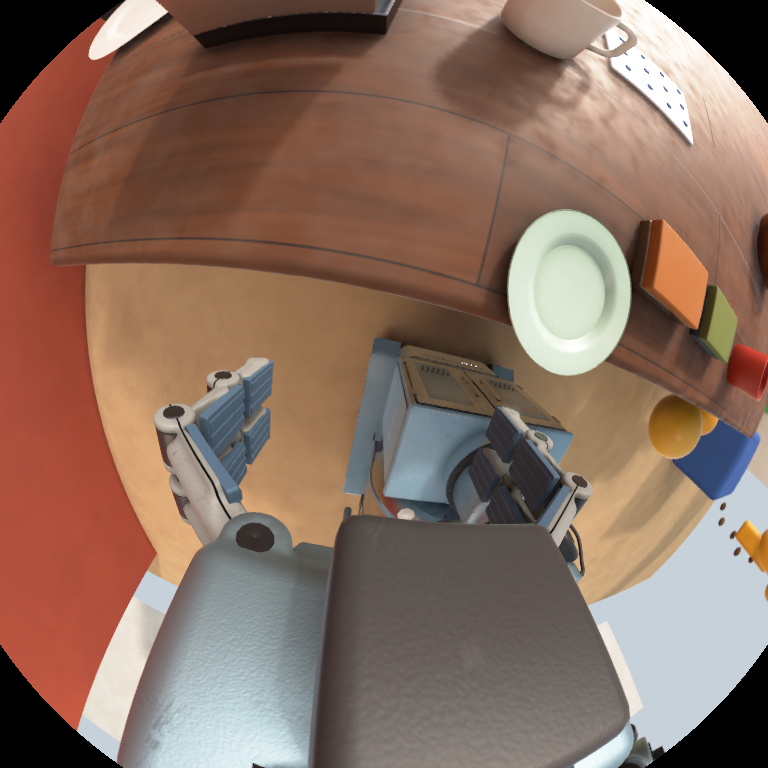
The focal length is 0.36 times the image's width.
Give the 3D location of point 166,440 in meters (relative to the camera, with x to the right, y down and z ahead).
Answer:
(-0.067, 0.017, 0.067)

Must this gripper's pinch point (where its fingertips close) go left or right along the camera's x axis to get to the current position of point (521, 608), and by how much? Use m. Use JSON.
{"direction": "right", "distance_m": 0.017}

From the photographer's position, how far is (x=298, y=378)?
1.11 meters

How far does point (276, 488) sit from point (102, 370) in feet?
4.29

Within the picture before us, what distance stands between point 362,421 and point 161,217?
898mm

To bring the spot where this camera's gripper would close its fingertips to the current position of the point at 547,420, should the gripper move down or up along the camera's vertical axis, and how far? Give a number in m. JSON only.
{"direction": "down", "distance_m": 0.064}

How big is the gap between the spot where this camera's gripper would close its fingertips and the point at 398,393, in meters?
0.50

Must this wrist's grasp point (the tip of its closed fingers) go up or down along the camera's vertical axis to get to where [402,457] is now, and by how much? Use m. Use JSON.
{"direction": "down", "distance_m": 0.121}

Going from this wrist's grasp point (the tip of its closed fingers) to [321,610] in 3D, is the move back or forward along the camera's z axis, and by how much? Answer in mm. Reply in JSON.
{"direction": "back", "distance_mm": 115}

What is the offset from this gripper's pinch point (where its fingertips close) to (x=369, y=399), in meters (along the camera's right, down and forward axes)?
(-0.049, 0.033, 0.830)

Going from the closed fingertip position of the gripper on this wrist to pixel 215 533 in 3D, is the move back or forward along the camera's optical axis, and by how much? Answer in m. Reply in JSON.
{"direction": "back", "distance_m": 0.100}

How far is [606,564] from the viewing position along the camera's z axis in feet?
6.58

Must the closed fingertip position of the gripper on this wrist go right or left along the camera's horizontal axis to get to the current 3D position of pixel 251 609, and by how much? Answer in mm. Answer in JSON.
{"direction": "left", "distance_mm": 18}

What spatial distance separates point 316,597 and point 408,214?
225mm

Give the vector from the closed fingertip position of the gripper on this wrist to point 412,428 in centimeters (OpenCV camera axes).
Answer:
(5.4, 6.0, 35.5)

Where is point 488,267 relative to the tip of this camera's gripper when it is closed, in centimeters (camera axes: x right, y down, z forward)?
(8.6, -11.5, 5.4)

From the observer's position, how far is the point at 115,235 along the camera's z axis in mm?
169

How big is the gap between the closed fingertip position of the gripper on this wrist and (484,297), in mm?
140

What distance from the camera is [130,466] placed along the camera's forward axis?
132.5 centimetres

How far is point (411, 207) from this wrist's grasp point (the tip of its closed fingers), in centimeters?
16.2
